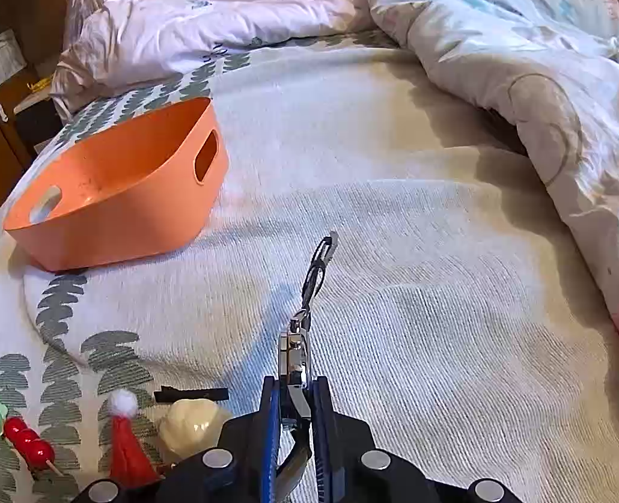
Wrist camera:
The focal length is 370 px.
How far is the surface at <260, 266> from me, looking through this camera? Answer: about 23.7 centimeters
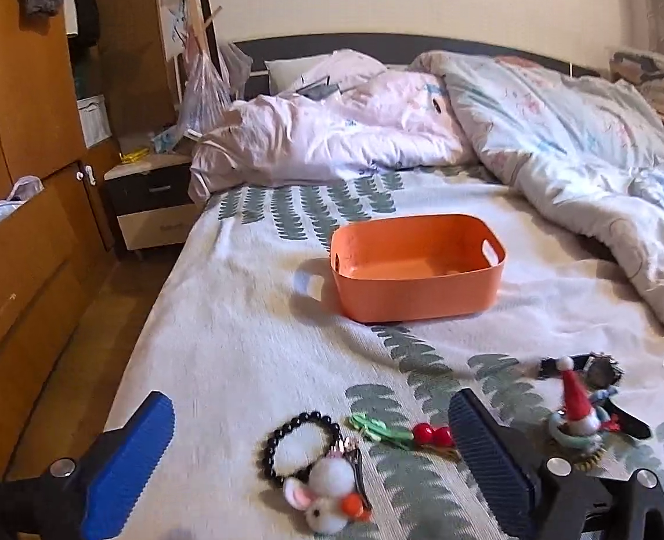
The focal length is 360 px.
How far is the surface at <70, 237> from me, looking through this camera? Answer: about 85.2 centimeters
